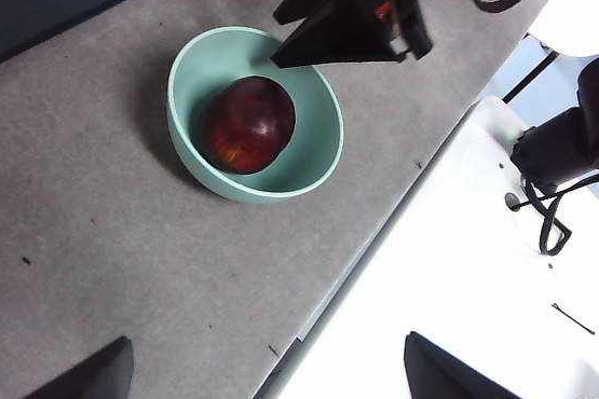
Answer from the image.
- lateral and vertical gripper move to the bowl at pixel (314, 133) (centimetres): right: 3, then up: 1
- fingertip plane to the bowl (centimetres): 25
